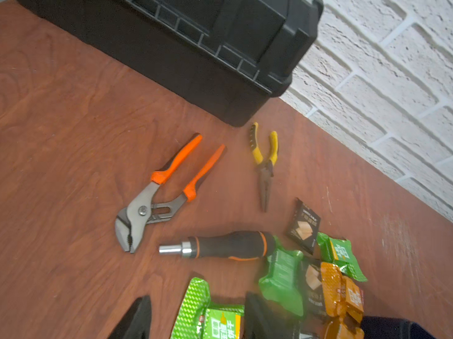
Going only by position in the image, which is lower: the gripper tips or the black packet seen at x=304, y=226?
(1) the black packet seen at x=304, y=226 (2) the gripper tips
(2)
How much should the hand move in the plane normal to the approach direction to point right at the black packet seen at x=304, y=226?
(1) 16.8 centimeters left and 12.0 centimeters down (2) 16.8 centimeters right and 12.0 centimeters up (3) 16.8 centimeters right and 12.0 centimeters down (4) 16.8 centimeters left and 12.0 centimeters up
(3)
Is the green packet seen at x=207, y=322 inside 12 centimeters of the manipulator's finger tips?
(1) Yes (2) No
(2)
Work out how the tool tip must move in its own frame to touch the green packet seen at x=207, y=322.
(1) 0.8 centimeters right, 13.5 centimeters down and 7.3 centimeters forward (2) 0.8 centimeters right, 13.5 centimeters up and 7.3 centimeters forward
(1)
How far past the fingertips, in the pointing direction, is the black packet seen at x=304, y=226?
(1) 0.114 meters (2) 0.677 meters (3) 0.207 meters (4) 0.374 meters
(3)
